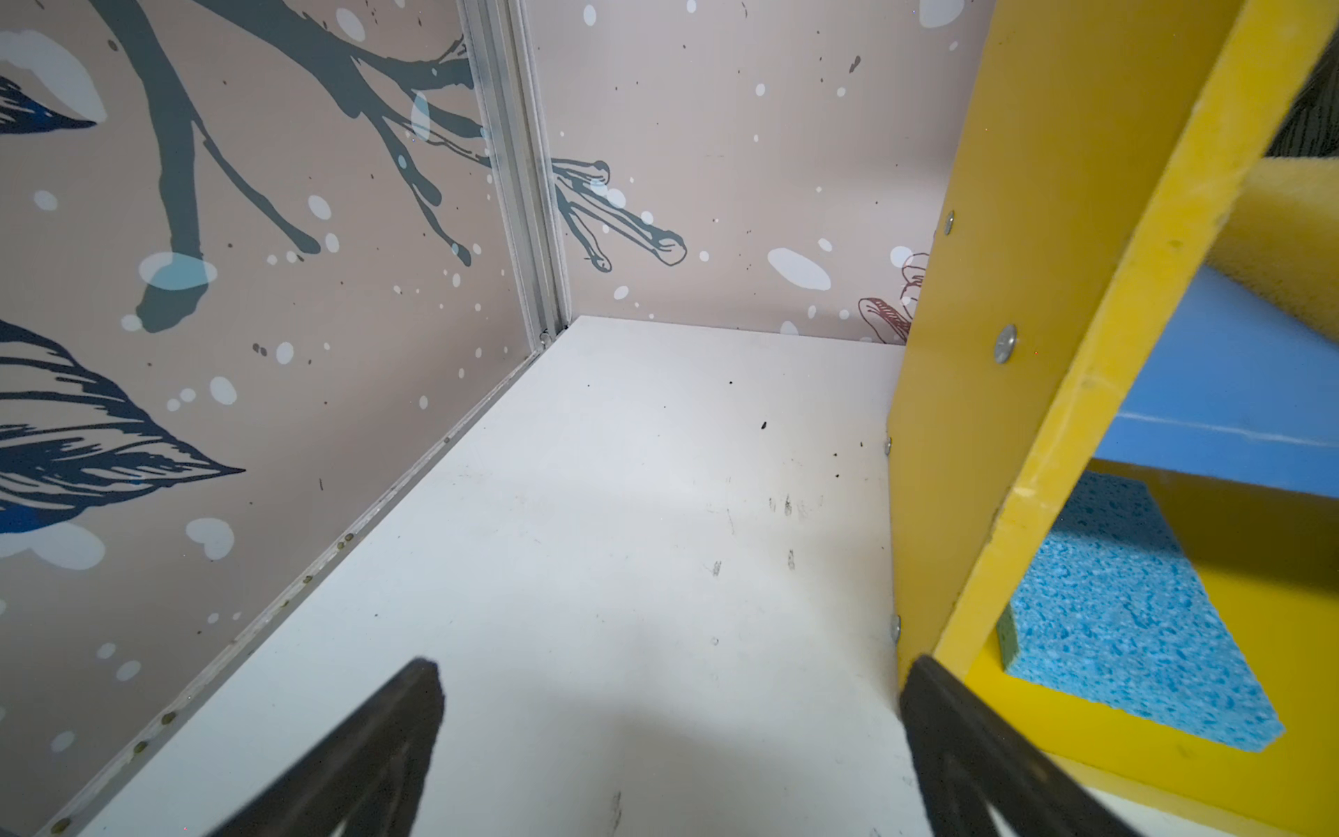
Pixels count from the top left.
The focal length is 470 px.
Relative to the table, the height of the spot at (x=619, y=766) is 0.0 cm.
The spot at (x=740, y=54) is 20.9 cm above the table.
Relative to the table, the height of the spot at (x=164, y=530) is 3.2 cm.
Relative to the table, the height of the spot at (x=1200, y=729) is 1.7 cm.
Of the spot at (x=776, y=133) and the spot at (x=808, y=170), the spot at (x=776, y=133) is higher.
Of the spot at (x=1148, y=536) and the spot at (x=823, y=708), the spot at (x=1148, y=536) is higher.
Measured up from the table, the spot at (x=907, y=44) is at 20.9 cm.
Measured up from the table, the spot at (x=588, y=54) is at 21.5 cm.
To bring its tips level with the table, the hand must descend 10.9 cm.
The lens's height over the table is 20.5 cm.
